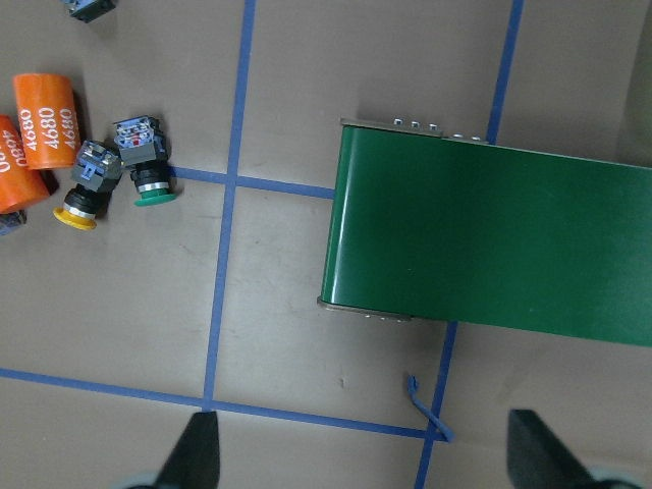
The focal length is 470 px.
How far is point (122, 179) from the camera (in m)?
0.460
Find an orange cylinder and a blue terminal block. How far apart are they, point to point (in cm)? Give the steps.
Orange cylinder: pixel (44, 94), depth ≈ 40.6 cm
Blue terminal block: pixel (141, 142), depth ≈ 42.3 cm
Gap across the image ≈ 8.6 cm
Depth gap = 42.3 - 40.6 = 1.7 cm
Distance = sqrt(gap across the image^2 + depth gap^2) = sqrt(8.6^2 + 1.7^2) = 8.8 cm
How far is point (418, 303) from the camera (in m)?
0.401
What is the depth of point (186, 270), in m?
0.475
